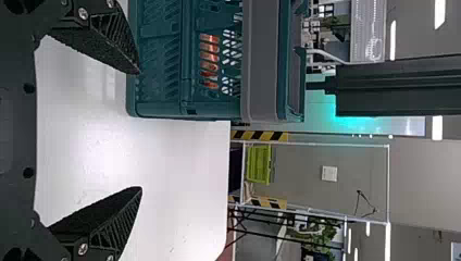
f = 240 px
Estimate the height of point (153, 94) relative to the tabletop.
about 4.6 centimeters
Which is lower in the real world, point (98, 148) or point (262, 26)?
point (98, 148)
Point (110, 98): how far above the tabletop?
about 0.0 centimeters
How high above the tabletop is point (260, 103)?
about 21.8 centimeters
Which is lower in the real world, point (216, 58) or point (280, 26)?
point (216, 58)
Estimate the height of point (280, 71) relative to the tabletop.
about 24.2 centimeters
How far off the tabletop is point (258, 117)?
about 21.4 centimeters
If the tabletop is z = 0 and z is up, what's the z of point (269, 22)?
about 22.9 centimeters
